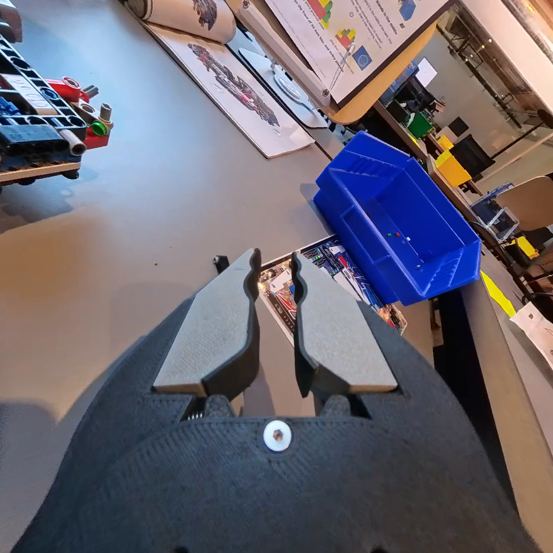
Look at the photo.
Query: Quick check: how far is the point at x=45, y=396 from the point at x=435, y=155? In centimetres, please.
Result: roughly 403.2 centimeters
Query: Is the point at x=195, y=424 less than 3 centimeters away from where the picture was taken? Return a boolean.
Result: false
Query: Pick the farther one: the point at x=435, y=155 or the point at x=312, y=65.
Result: the point at x=435, y=155
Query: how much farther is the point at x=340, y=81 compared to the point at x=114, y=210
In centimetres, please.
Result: roughly 26.2 centimeters
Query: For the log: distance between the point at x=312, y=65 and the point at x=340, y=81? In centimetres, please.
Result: roughly 5.8 centimeters
